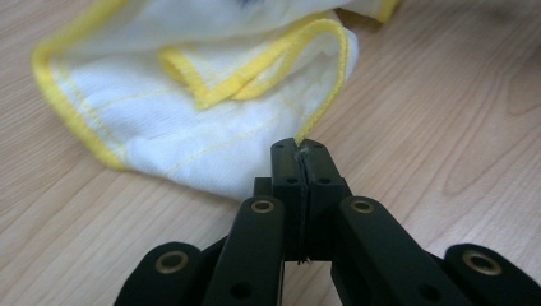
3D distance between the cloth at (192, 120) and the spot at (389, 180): 91 mm
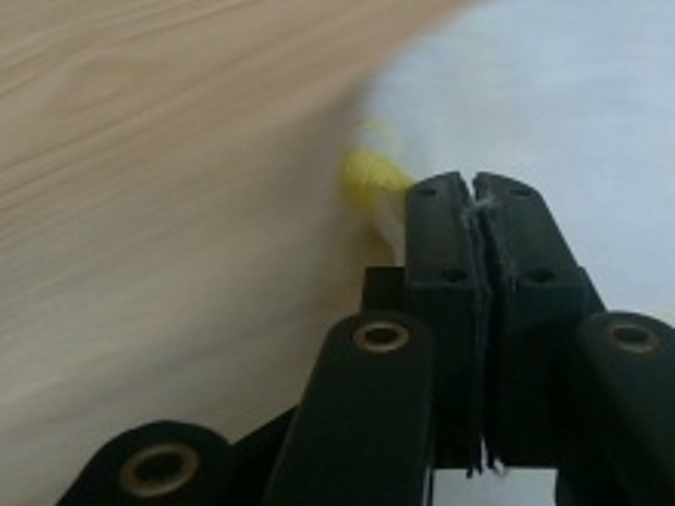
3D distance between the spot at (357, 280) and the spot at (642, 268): 60 mm
